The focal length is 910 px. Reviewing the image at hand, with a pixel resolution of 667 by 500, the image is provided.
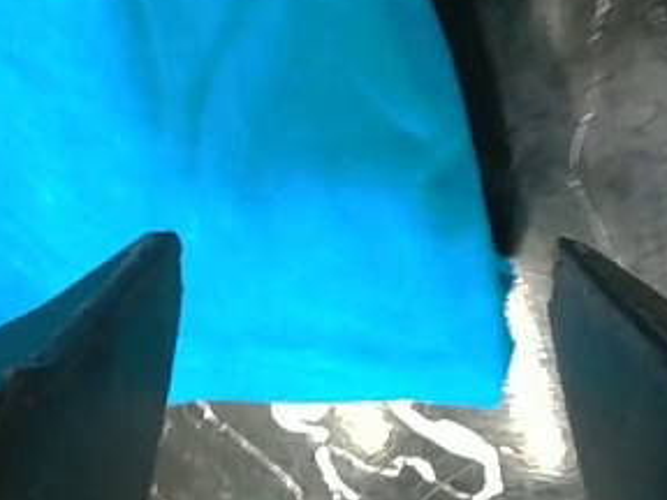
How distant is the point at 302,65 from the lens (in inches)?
5.69

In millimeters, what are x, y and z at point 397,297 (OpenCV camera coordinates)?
(12, 8, 167)

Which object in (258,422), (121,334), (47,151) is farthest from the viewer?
(258,422)

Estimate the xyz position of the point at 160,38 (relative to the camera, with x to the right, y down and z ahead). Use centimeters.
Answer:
(-2.9, -3.5, 14.8)

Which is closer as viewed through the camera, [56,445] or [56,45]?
[56,445]

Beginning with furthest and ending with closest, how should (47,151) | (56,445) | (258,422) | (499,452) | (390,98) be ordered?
(258,422) > (499,452) > (47,151) > (390,98) > (56,445)

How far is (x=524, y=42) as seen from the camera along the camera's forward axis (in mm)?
162

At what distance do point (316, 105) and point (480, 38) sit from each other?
0.038 metres

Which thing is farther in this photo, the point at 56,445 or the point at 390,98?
the point at 390,98

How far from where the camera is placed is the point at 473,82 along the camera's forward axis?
172 millimetres

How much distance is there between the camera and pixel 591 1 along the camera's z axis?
152 millimetres

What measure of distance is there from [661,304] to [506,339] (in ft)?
0.197

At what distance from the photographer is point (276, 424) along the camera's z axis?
0.914 ft

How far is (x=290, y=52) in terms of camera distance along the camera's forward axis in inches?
5.65

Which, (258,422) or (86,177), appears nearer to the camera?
(86,177)

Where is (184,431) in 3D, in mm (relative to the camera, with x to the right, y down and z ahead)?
(-47, 57, 300)

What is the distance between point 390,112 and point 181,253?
5.3 cm

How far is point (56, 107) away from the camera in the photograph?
6.47 inches

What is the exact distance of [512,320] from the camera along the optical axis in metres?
0.215

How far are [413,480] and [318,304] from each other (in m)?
0.121

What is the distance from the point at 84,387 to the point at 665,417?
63 mm

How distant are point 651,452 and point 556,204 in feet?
0.305

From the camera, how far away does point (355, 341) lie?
0.175m
